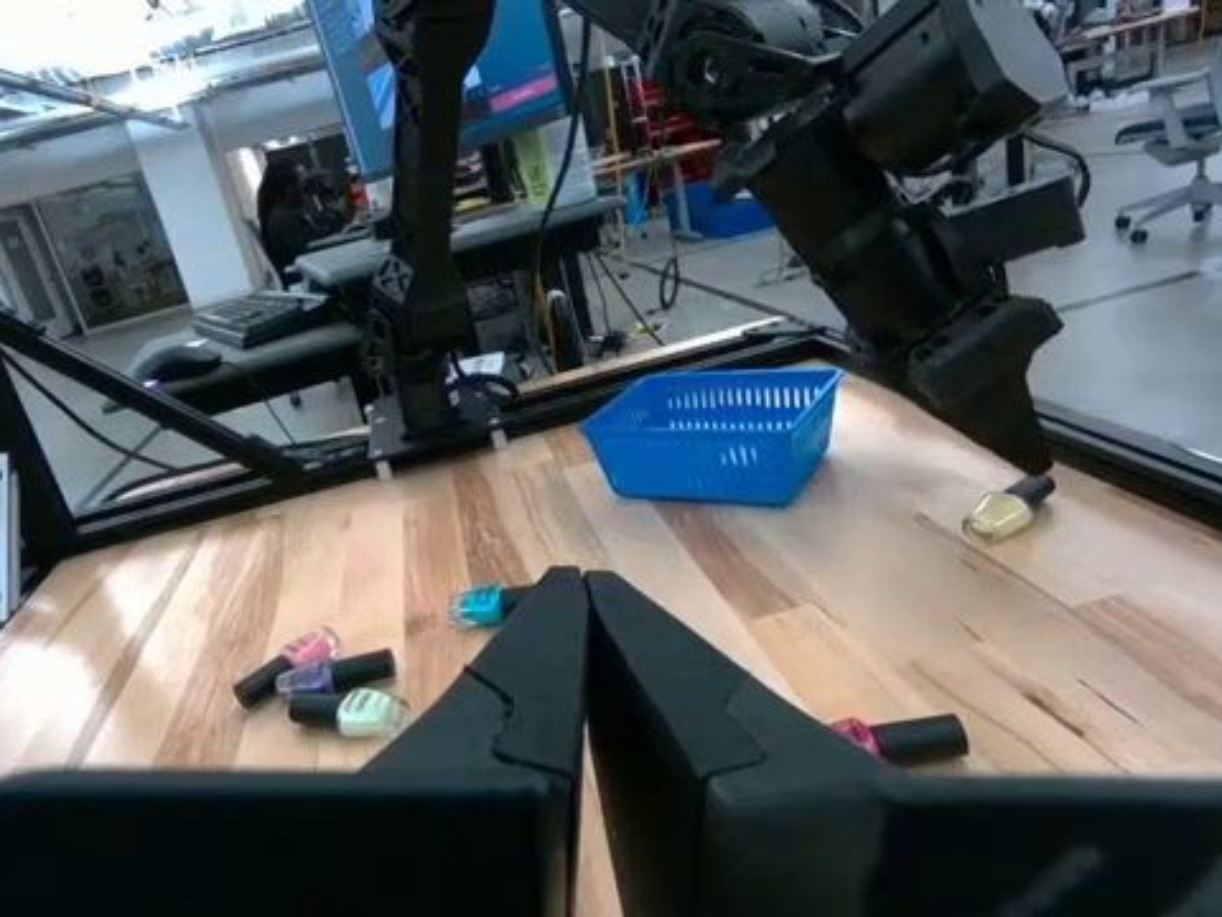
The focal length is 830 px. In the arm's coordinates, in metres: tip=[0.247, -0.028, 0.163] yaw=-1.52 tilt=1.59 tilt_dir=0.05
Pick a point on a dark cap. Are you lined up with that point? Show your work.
Dark cap: at (314, 709)
Where the gripper would land if lowered vertically: below the image
Gap right in the image ≈ -0.152 m
Gap up in the image ≈ 0.249 m
Image right, in the arm's axes = (cos(yaw), sin(yaw)) = (cos(-1.52), sin(-1.52)) = (0.051, -0.999)
Image up, in the arm's axes = (-sin(yaw), cos(yaw)) = (0.999, 0.051)
Move = gap right × image right + gap up × image up = -0.152 × (0.051, -0.999) + 0.249 × (0.999, 0.051) = (0.241, 0.165) m
New position = tip + move = (0.247, -0.028) + (0.241, 0.165) = (0.488, 0.137) m
Distance to move = √(0.241² + 0.165²) = 0.292 m
Lined up (within 0.02 m)? 0.292 ≥ 0.02, so no
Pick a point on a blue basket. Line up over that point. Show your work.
Blue basket: at (716, 436)
Where the gripper would land if lowered vertically: below the image
Gap right in the image ≈ 0.092 m
Gap up in the image ≈ 0.392 m
Image right, in the arm's axes = (cos(yaw), sin(yaw)) = (cos(-1.52), sin(-1.52)) = (0.051, -0.999)
Image up, in the arm's axes = (-sin(yaw), cos(yaw)) = (0.999, 0.051)
Move = gap right × image right + gap up × image up = 0.092 × (0.051, -0.999) + 0.392 × (0.999, 0.051) = (0.396, -0.072) m
New position = tip + move = (0.247, -0.028) + (0.396, -0.072) = (0.643, -0.100) m
Distance to move = √(0.396² + (-0.072)²) = 0.402 m
Already lined up (within 0.02 m)? 0.402 ≥ 0.02, so no
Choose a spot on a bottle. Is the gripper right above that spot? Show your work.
Bottle: at (365, 714)
Where the gripper would land if lowered vertically: below the image
Gap right in the image ≈ -0.123 m
Gap up in the image ≈ 0.238 m
Image right, in the arm's axes = (cos(yaw), sin(yaw)) = (cos(-1.52), sin(-1.52)) = (0.051, -0.999)
Image up, in the arm's axes = (-sin(yaw), cos(yaw)) = (0.999, 0.051)
Move = gap right × image right + gap up × image up = -0.123 × (0.051, -0.999) + 0.238 × (0.999, 0.051) = (0.231, 0.135) m
New position = tip + move = (0.247, -0.028) + (0.231, 0.135) = (0.478, 0.107) m
Distance to move = √(0.231² + 0.135²) = 0.268 m
Lined up (within 0.02 m)? 0.268 ≥ 0.02, so no
